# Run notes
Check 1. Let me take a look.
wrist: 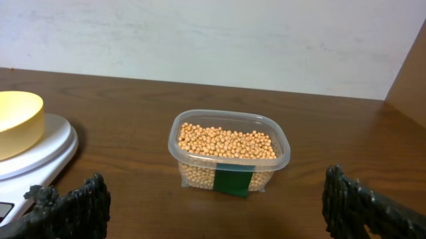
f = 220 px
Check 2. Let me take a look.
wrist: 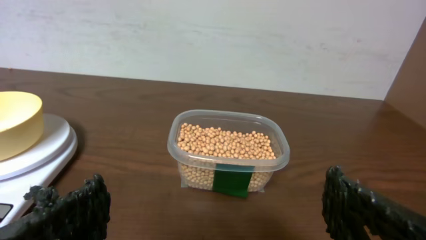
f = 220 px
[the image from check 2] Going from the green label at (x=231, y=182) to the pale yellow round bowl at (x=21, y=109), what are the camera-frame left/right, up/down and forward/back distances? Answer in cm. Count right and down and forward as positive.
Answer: -30.3, -9.5, +3.3
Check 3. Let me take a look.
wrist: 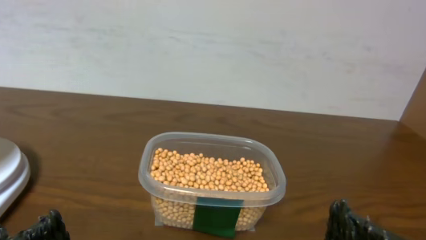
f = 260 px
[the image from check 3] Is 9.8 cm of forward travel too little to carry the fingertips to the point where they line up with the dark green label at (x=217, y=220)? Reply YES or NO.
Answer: YES
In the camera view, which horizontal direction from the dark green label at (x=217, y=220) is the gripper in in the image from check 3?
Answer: left
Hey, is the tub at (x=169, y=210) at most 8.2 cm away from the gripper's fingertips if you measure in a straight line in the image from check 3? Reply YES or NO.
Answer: NO
